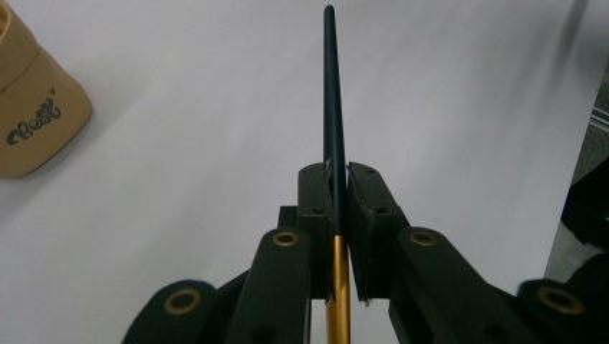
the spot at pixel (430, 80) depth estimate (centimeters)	25
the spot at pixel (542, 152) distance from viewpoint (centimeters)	23
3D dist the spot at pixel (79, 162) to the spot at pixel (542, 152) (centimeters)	33
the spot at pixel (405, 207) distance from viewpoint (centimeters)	21
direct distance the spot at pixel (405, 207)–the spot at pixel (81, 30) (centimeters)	30
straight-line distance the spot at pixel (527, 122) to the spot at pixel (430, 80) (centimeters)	8
